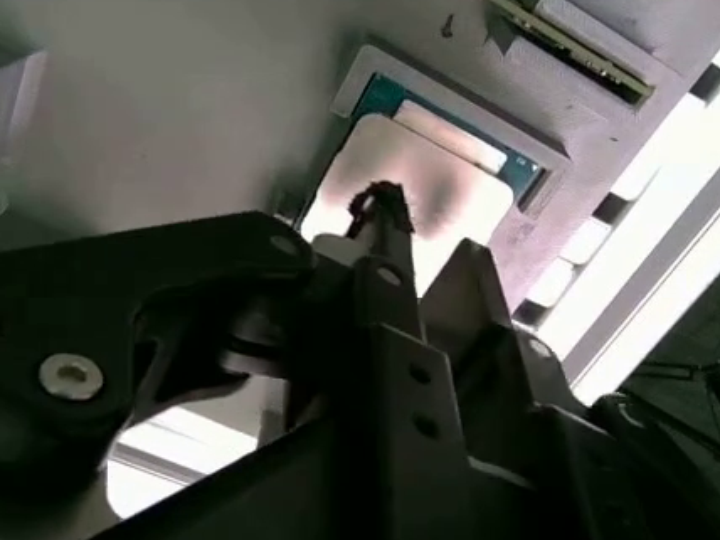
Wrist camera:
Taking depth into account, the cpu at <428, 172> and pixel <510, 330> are 5.0 cm apart.
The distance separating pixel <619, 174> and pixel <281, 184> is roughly 8.9 cm.
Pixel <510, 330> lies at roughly 12.6 cm from the camera.
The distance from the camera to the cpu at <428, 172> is 15.9 cm.
